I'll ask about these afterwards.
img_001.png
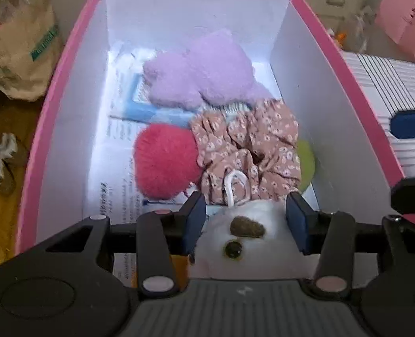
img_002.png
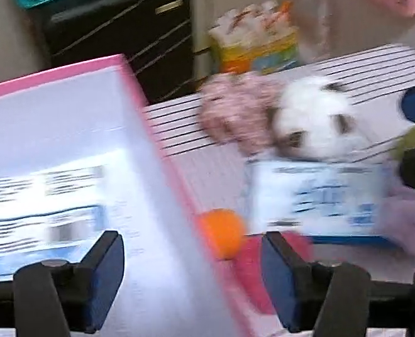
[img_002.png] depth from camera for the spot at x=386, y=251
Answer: Depth: 0.380 meters.
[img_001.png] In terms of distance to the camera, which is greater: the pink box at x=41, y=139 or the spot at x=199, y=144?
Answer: The spot at x=199, y=144 is the more distant one.
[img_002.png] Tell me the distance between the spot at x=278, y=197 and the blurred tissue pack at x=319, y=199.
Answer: It's about 0.035 meters.
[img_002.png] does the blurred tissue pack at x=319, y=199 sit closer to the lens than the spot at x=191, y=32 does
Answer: Yep.
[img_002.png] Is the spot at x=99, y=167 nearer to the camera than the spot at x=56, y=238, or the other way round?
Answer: The spot at x=56, y=238 is closer.
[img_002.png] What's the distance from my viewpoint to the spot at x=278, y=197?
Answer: That's 0.403 meters.
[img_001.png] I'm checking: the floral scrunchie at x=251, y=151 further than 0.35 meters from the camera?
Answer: Nope.
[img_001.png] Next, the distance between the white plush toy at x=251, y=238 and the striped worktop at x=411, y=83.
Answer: Just about 0.436 meters.
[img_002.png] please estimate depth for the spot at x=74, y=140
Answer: 0.415 meters from the camera.
